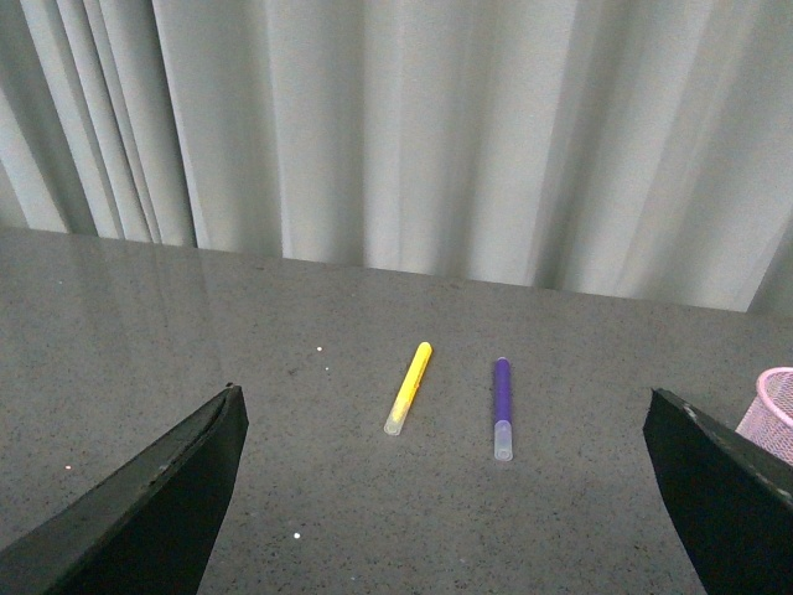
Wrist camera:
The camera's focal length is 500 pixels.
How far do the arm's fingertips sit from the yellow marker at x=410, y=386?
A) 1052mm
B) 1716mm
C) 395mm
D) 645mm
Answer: C) 395mm
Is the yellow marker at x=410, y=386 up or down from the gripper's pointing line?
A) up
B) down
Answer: B) down
